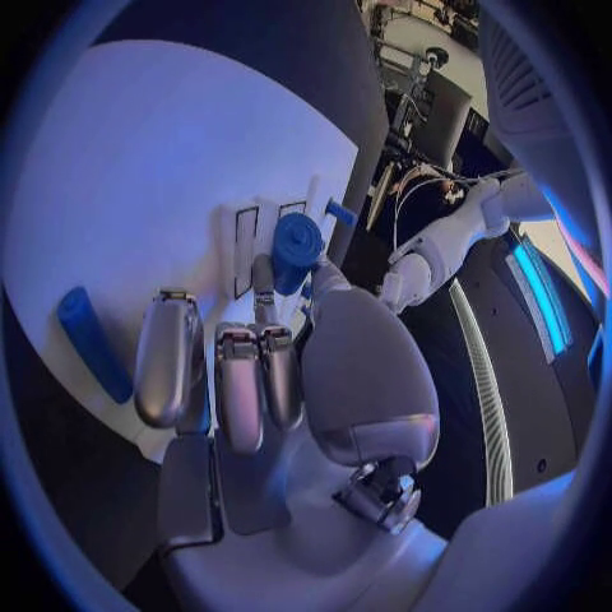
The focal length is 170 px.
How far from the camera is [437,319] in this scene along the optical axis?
1664mm

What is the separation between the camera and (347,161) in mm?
232

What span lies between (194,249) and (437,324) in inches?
87.83

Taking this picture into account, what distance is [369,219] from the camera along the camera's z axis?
1512 mm

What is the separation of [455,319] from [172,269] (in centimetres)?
283.0

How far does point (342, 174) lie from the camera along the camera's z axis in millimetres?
232

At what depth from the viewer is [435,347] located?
4.470 feet

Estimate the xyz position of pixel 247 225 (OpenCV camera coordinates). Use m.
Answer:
(-0.034, -0.042, 0.102)

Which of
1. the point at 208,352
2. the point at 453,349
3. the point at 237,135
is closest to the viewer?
the point at 237,135

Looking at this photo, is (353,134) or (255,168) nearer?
(255,168)

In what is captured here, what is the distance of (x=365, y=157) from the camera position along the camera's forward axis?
32.2 centimetres

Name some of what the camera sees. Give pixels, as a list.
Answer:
- blue rod [92,342]

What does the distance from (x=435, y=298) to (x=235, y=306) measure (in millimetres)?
2583

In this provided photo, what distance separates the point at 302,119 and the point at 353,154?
0.18m

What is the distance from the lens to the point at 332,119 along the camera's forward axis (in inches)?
5.59

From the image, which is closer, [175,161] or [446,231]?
[175,161]

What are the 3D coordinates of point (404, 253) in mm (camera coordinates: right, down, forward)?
(231, -95, 337)

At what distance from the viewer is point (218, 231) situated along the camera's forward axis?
0.10 metres
